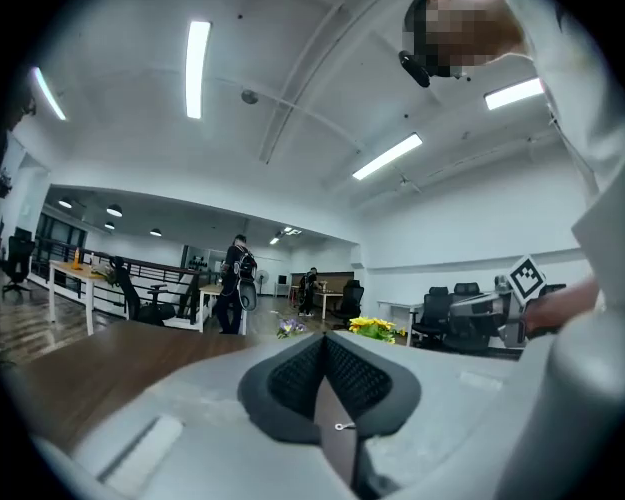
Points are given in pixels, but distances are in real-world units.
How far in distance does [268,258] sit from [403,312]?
433.0 centimetres

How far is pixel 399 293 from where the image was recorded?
281.7 centimetres

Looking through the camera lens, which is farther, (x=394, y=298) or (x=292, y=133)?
(x=394, y=298)

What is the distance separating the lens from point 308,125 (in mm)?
2017

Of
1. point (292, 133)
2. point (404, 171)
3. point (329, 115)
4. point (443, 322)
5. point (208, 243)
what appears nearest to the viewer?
point (443, 322)

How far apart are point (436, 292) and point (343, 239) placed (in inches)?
87.34

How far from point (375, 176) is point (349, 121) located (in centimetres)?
128.5

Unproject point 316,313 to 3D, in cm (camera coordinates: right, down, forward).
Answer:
(11.6, 197.2, 443.4)

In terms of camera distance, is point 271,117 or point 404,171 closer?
point 271,117

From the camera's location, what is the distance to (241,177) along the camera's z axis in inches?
102.36

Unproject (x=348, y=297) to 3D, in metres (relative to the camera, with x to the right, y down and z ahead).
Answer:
(0.766, 1.017, 3.065)

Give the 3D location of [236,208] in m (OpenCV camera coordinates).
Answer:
(-1.362, -0.748, 2.505)

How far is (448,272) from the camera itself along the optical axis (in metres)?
2.06

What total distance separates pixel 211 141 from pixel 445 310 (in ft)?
16.94

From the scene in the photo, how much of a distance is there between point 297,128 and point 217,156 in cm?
162.8

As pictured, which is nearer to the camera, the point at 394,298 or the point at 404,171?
the point at 404,171

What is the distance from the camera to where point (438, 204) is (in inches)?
88.78

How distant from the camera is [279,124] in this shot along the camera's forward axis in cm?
201.9

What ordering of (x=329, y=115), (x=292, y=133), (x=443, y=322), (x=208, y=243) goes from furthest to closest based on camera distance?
(x=208, y=243), (x=292, y=133), (x=329, y=115), (x=443, y=322)

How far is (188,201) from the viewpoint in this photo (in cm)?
212.1

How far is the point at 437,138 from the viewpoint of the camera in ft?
5.22

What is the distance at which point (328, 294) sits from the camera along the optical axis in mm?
4046

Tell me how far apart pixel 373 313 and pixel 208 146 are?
16.663 feet
